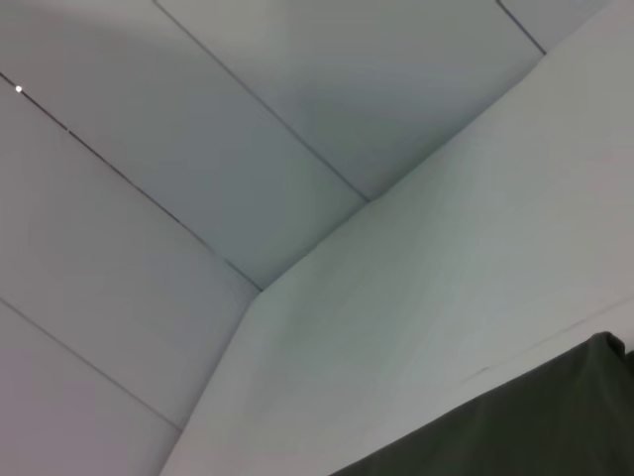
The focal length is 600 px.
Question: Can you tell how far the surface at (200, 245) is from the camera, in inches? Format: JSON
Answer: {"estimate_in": 51.8}

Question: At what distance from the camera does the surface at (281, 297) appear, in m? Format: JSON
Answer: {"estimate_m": 1.197}

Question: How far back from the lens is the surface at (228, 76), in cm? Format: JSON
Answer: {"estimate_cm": 105.2}

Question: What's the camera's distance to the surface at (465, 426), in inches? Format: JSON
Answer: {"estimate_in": 17.8}

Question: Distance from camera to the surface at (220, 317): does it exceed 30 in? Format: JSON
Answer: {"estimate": true}

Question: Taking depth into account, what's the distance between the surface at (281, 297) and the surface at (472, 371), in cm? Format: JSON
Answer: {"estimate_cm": 73.2}

